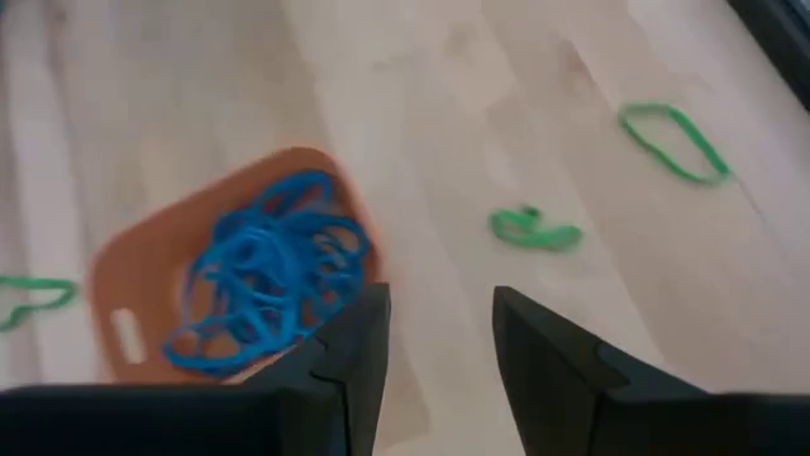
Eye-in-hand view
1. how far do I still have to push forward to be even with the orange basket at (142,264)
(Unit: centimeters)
Approximately 12.9 centimeters.
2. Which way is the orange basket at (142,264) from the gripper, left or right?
It's left for the orange basket at (142,264).
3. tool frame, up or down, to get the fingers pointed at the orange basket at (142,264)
The gripper should go down.
